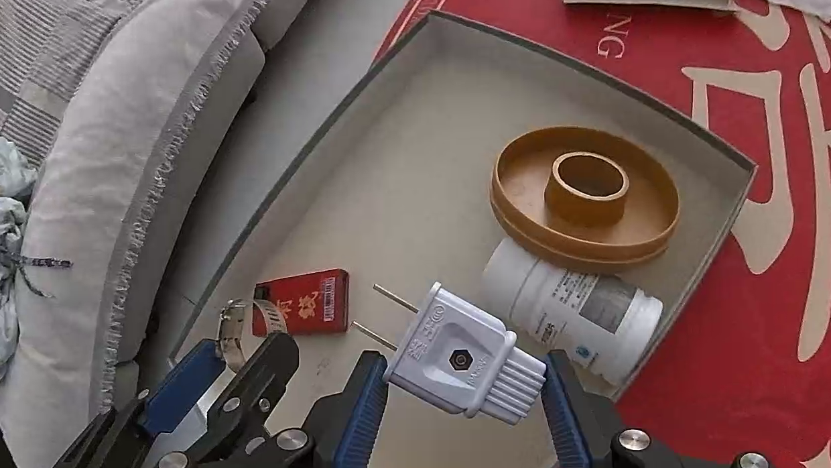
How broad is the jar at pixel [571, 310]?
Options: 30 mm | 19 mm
30 mm
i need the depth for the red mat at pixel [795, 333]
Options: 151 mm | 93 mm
151 mm
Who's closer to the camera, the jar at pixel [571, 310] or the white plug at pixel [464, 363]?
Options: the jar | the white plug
the white plug
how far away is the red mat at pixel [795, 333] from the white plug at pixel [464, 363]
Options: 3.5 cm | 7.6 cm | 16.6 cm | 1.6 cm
16.6 cm
